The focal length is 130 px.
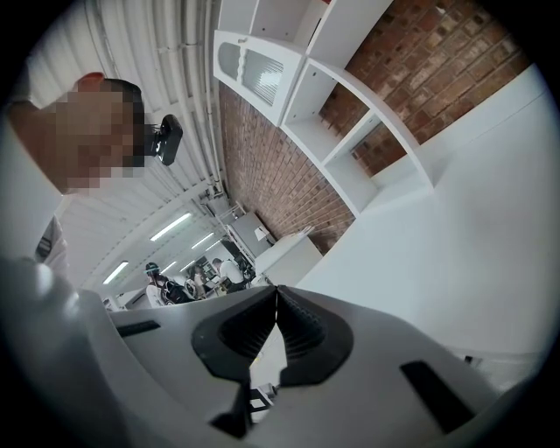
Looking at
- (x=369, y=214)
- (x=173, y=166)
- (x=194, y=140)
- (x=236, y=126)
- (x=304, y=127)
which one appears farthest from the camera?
(x=173, y=166)

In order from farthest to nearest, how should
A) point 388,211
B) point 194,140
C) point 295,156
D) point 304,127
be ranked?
point 194,140 → point 295,156 → point 304,127 → point 388,211

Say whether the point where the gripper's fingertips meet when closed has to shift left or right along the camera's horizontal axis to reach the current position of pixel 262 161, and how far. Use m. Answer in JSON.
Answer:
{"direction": "left", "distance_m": 0.184}

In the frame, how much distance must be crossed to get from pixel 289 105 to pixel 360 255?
0.55 m

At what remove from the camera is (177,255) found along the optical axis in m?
3.73

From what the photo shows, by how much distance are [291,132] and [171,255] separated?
16.712 ft

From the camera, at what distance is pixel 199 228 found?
3903 mm

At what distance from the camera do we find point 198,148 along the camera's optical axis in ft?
5.19

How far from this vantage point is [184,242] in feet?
12.34

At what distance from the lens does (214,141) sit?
5.515ft

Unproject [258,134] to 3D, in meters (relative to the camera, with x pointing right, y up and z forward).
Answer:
(-0.199, 0.834, 1.101)

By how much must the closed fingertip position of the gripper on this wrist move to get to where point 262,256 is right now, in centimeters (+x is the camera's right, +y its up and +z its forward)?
(-23.3, -40.6, 164.9)

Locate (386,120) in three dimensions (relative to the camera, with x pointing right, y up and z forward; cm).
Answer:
(26.4, 25.4, 22.4)

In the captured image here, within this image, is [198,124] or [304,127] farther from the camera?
[198,124]

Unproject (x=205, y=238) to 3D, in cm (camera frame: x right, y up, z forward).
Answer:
(-243.2, -50.4, 397.7)

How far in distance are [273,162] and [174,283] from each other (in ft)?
6.05

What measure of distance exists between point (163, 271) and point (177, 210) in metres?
2.73

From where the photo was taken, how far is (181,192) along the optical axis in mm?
2612

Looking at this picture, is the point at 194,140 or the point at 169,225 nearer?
the point at 194,140

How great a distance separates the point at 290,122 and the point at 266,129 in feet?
2.11

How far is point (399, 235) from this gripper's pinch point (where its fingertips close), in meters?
0.28

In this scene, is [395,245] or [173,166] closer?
[395,245]

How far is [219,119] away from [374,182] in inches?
78.24

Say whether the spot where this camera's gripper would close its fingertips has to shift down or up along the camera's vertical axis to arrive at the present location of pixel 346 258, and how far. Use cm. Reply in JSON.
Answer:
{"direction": "down", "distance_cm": 3.9}

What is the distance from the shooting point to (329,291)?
25.2 cm

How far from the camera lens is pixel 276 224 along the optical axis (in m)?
2.15

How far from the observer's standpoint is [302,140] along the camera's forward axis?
47.6 centimetres
